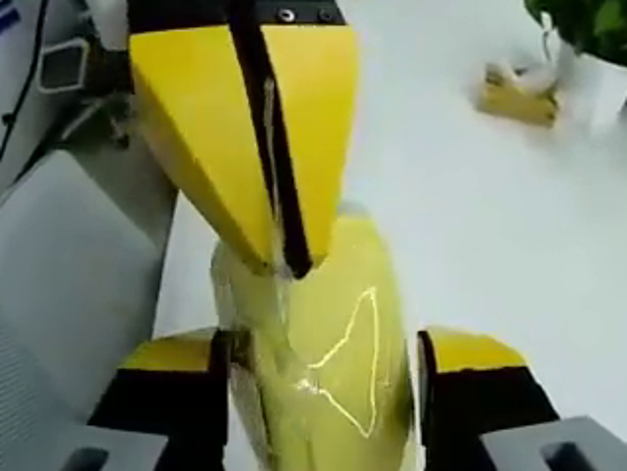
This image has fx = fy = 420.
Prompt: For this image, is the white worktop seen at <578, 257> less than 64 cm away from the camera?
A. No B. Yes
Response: B

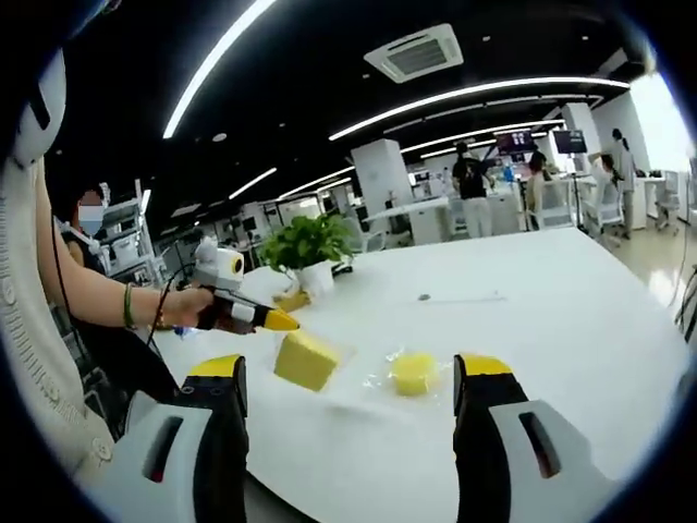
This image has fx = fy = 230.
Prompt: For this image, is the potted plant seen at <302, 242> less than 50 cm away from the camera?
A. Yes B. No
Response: B

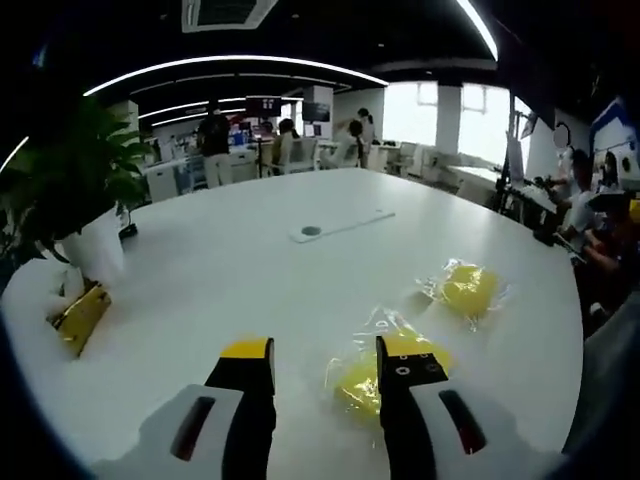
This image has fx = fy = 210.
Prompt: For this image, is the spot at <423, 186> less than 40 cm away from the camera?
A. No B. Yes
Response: A

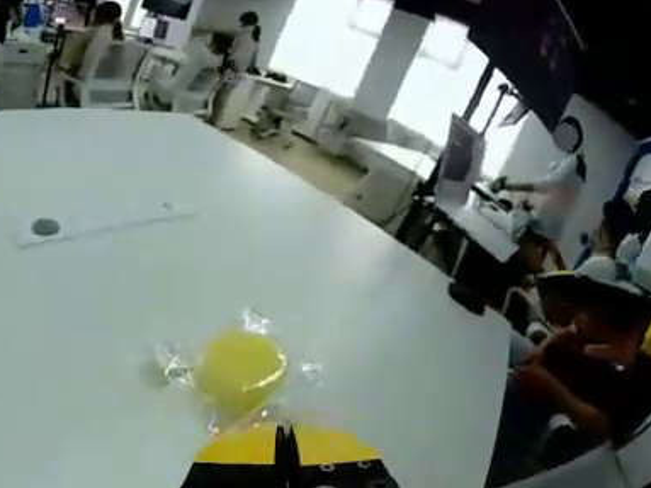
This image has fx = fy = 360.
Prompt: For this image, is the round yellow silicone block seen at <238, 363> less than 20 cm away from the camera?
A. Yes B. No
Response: B

